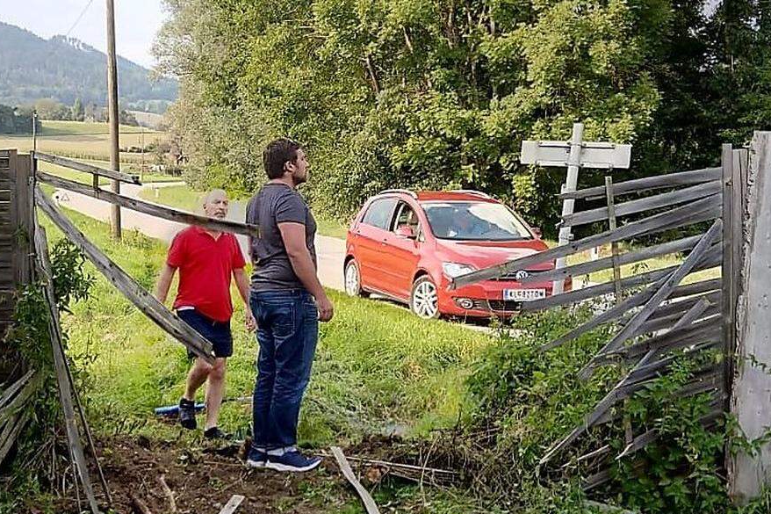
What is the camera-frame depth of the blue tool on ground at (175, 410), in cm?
760.2
